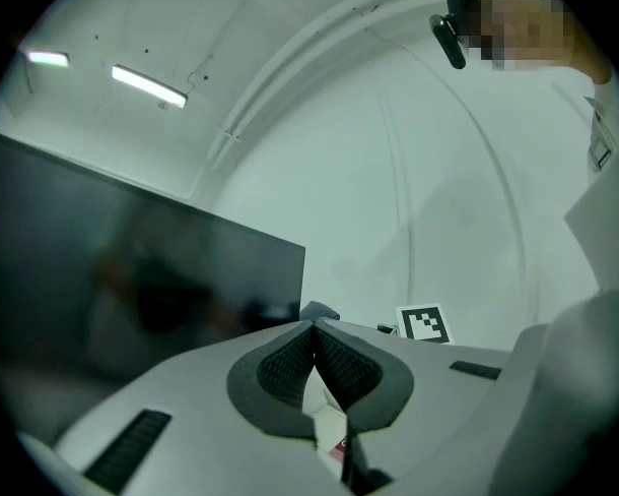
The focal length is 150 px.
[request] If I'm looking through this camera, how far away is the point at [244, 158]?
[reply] approximately 2069 millimeters
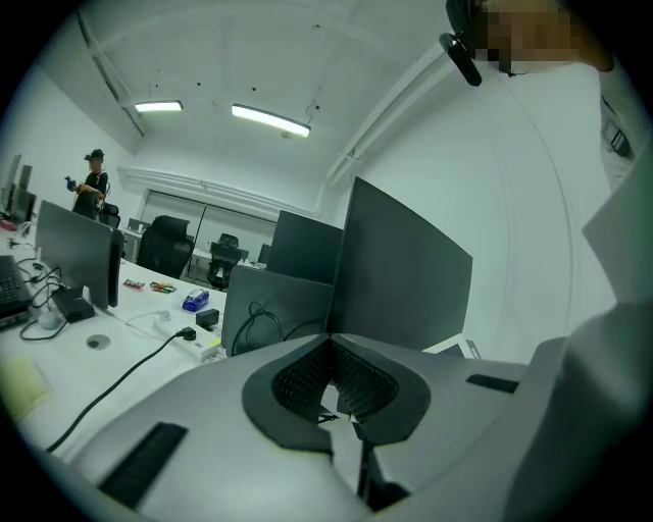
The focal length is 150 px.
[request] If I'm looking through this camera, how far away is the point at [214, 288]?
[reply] approximately 2439 millimeters
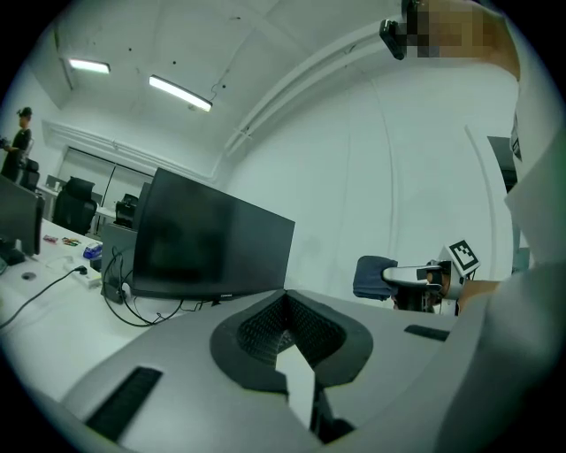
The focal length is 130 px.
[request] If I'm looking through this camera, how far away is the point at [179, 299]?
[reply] approximately 324 millimeters
